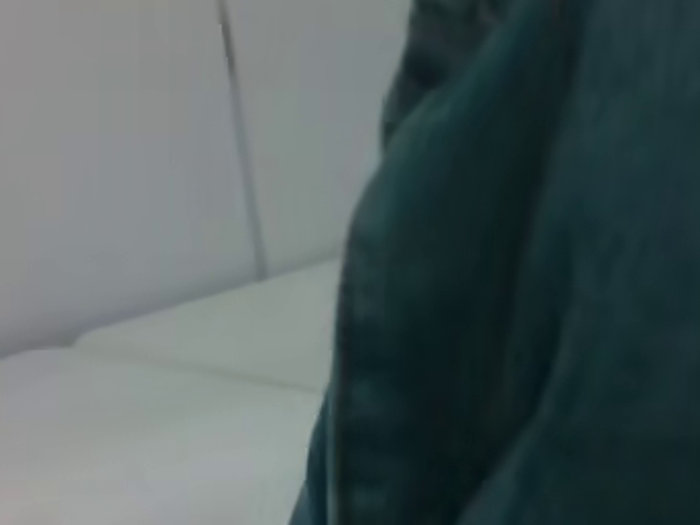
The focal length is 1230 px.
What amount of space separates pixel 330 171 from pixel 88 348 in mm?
285

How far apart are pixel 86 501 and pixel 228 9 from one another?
50.9cm

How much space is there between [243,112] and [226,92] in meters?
0.022

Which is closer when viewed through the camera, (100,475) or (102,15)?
(100,475)

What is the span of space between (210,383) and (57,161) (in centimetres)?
24.0

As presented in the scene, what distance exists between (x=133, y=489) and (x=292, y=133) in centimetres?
50.2

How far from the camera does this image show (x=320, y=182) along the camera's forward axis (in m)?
1.057

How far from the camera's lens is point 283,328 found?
2.810 feet

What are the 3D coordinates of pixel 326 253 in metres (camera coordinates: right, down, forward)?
(-0.020, -0.008, 1.070)

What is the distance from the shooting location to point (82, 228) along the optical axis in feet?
2.998

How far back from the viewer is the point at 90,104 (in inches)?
35.81

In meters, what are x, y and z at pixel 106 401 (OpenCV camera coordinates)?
(-0.141, 0.082, 0.734)

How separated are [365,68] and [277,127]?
10.7 centimetres

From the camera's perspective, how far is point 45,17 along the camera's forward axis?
882mm

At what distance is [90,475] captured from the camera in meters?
0.608

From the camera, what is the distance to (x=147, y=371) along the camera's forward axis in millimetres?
794

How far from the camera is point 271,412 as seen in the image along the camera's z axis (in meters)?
0.673

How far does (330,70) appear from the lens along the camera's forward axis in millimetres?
1051

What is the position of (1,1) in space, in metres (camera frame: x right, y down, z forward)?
(-0.230, -0.173, 0.860)

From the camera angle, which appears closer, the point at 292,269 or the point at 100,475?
the point at 100,475
